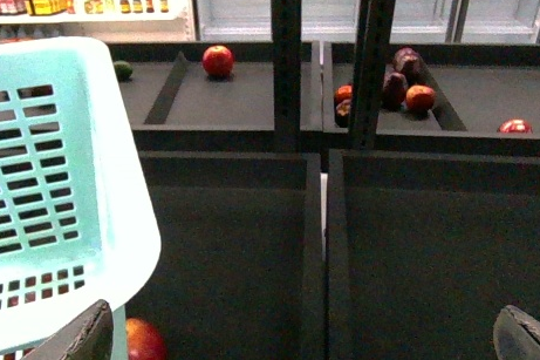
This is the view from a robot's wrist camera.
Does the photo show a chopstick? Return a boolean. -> False
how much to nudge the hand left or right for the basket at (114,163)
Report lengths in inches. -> Measured sideways from the fingers, the position of the basket at (114,163) is 3.3 inches left.
